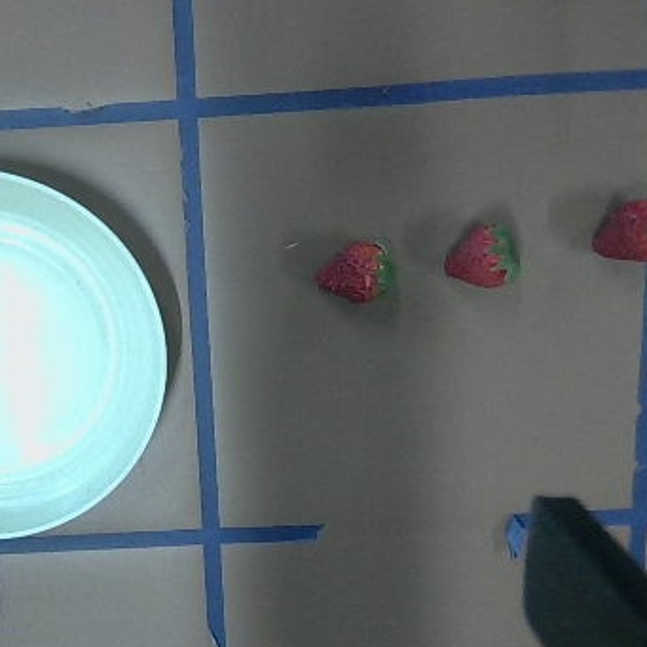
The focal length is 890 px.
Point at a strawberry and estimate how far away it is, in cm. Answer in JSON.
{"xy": [642, 230], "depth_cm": 42.5}
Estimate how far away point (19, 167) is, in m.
0.454
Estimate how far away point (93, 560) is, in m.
0.506
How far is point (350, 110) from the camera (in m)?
0.444
